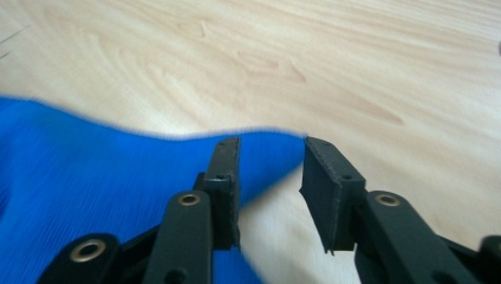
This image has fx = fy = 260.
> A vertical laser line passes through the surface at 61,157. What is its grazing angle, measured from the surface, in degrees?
84
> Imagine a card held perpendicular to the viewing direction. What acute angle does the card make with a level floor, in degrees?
29
